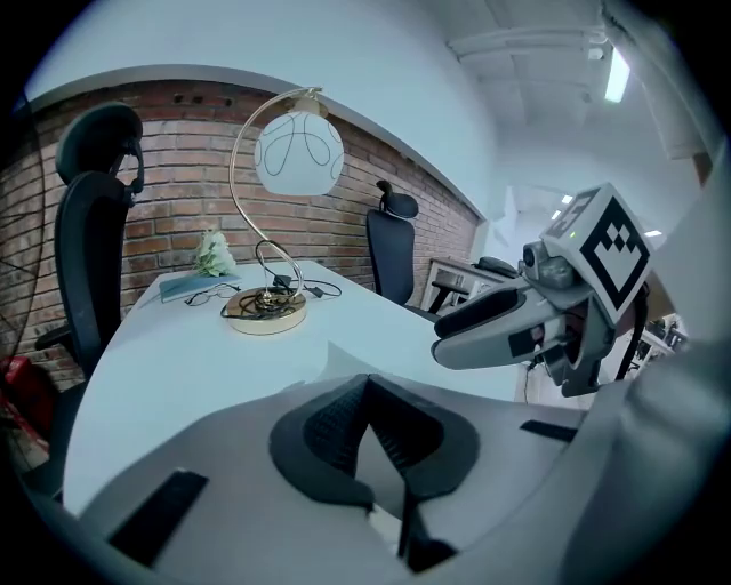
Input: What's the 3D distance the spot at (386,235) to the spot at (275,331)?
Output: 67.8 centimetres
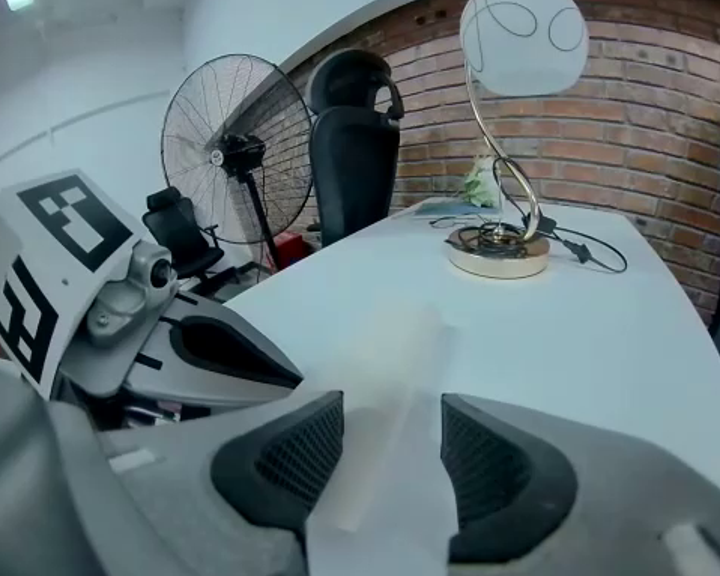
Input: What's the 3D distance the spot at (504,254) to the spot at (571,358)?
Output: 14.5 centimetres
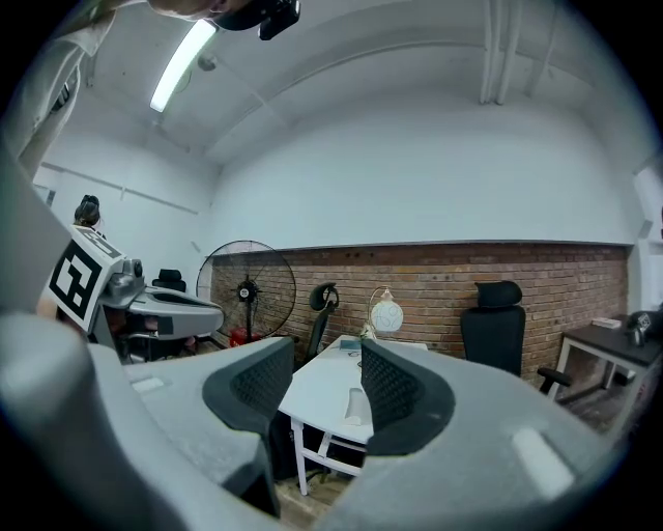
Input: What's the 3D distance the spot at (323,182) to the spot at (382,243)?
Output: 73.5 centimetres
